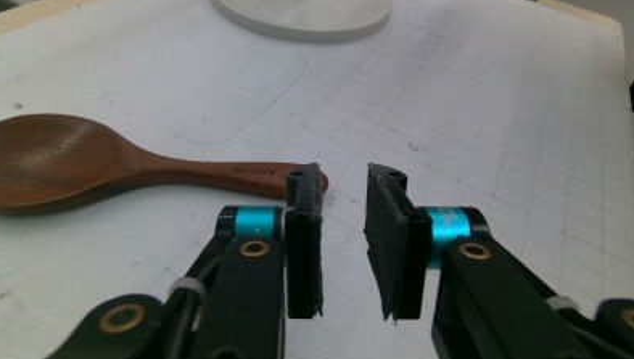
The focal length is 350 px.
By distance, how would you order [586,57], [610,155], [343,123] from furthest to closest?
[586,57] → [610,155] → [343,123]

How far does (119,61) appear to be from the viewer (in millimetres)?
283

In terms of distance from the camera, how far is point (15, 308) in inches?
6.27

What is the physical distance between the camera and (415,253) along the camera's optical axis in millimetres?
76

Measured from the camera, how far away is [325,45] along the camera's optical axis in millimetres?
339

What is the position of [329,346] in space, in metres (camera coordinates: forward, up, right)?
(0.168, -0.080, 0.006)

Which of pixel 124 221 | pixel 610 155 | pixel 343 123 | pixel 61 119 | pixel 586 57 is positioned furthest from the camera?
pixel 586 57

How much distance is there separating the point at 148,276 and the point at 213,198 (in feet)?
0.18

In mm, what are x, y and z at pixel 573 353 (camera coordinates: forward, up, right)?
(48, -24, 35)

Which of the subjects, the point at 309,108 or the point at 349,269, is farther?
the point at 309,108

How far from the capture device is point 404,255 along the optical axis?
0.08m

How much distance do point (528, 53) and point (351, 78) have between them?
0.22 metres

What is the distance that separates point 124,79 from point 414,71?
25.2 centimetres

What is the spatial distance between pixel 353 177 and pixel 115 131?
15.6 centimetres

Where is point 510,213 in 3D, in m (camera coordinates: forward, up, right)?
(0.237, -0.023, 0.130)

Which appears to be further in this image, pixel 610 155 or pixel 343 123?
pixel 610 155

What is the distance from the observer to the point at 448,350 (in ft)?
0.24

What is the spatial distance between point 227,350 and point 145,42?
32.6 centimetres

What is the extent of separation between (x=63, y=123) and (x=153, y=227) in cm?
9.5

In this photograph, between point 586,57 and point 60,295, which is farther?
point 586,57

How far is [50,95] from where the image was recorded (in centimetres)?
24.8

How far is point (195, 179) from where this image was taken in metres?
0.21

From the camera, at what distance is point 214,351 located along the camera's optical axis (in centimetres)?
4.7
